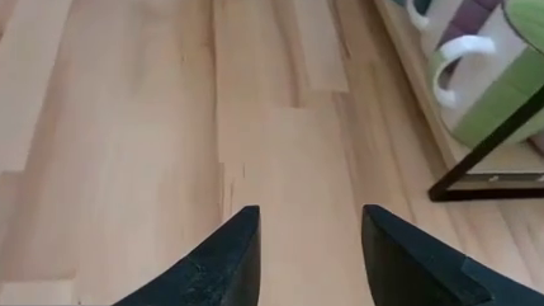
- How far back from the lens is the surface at column 444, row 288, in centimeters? Number only.
= 6.4
- which one closer to camera, the surface at column 279, row 128 or the surface at column 497, row 123?
= surface at column 497, row 123
- Distance of the surface at column 203, row 23 from camera < 30 centimetres? Return a boolean.
= false
- What's the length of the vector from the surface at column 74, row 199 to the surface at column 291, row 46, in centimeters? Number only.
= 26.1
- Distance from the surface at column 279, row 128 to the surface at column 157, row 158, in centimeters? Number only.
= 10.9
- Between the surface at column 291, row 46 and the surface at column 74, row 199, which is at greater depth?
= surface at column 291, row 46
